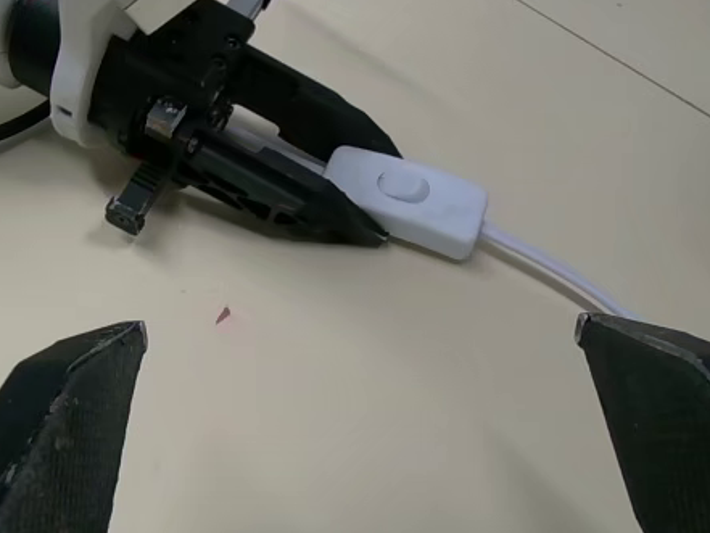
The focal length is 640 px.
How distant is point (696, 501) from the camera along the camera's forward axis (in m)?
0.075

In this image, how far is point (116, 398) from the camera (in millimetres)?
88

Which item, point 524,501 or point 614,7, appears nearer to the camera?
point 524,501

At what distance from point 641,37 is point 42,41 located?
285 millimetres

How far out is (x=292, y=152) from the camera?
24.1 cm

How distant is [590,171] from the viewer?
0.878 feet

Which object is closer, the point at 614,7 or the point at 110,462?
the point at 110,462

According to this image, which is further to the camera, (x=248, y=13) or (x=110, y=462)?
(x=248, y=13)

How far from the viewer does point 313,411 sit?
18.8cm

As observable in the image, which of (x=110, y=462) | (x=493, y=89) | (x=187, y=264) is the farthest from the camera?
(x=493, y=89)

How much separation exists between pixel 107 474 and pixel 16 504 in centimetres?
2.6

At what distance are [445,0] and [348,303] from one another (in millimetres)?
197

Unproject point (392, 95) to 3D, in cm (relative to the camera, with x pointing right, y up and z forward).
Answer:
(1.6, 7.4, 28.1)

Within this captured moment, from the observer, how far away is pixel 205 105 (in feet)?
0.659

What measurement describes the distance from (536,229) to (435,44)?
0.117 metres

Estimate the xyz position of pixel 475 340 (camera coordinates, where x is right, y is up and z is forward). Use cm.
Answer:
(3.9, -2.4, 21.1)

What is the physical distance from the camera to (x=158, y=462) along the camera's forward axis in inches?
6.64

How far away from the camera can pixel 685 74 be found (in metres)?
0.320

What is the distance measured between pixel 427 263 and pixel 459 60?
0.124 m

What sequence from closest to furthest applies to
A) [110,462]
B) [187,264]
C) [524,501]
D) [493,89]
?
[110,462]
[524,501]
[187,264]
[493,89]

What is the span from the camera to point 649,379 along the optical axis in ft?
0.283

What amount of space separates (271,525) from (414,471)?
1.70 inches

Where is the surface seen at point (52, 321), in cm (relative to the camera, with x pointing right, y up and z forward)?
(-9.6, -1.7, 19.3)
